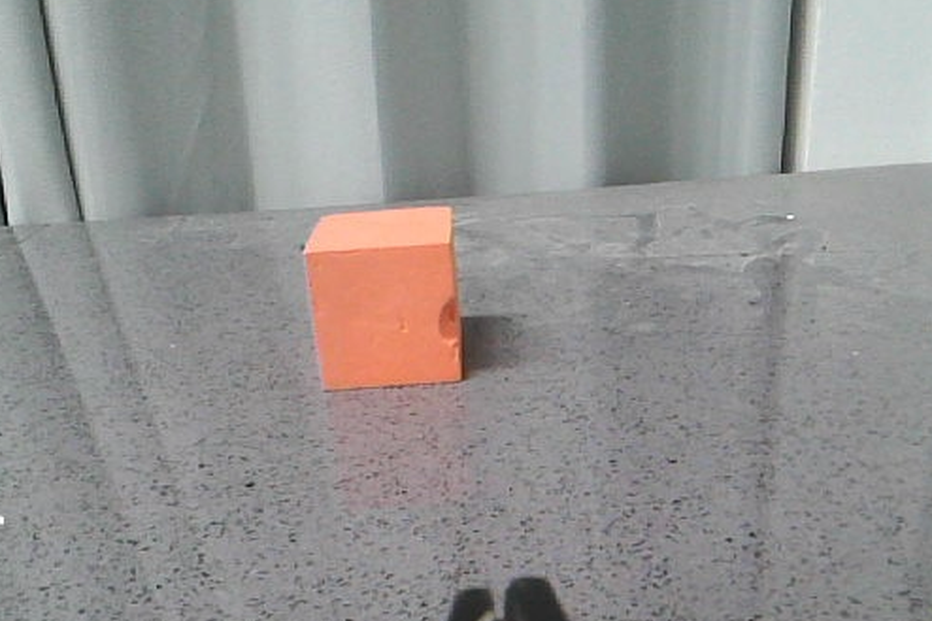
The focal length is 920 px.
How wide is the orange cube near (380, 267) where the fingers would close on it in centimetres? A rough figure will do. Tell me briefly. The orange cube near (380, 267): about 6 centimeters.
